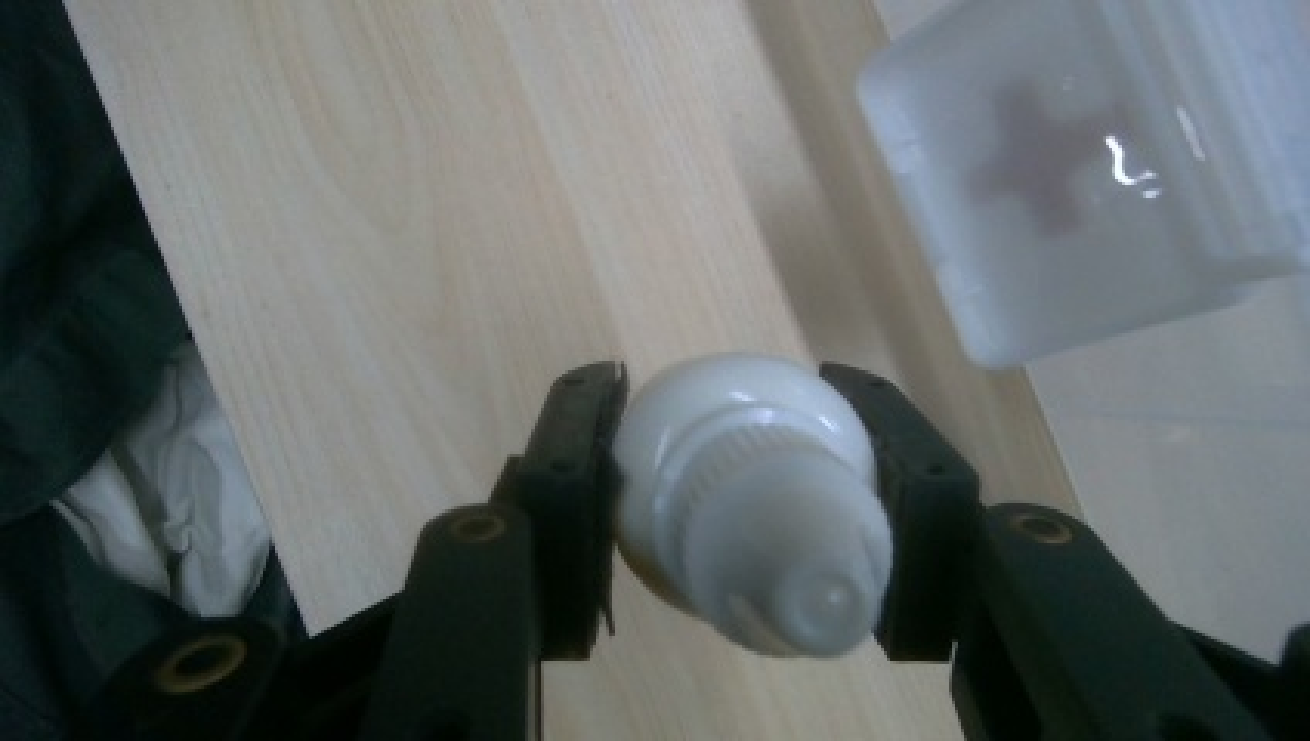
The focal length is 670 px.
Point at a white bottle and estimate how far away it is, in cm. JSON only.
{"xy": [749, 504], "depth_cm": 6.6}
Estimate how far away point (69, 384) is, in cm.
22.6
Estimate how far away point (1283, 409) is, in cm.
19.7
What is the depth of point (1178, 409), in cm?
19.6
